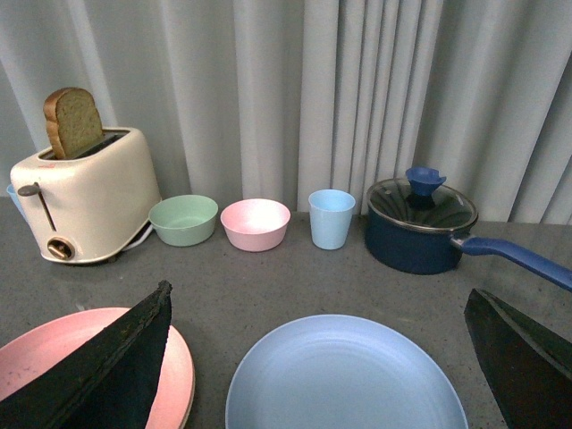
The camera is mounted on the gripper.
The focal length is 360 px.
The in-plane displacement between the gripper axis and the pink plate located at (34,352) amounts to 285 mm to the left and 251 mm down.
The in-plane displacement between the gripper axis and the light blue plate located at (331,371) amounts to 41 mm to the right and 271 mm down.
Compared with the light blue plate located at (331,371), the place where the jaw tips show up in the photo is higher.
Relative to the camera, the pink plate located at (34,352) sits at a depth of 386 mm.
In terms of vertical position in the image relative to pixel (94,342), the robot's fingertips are further up.
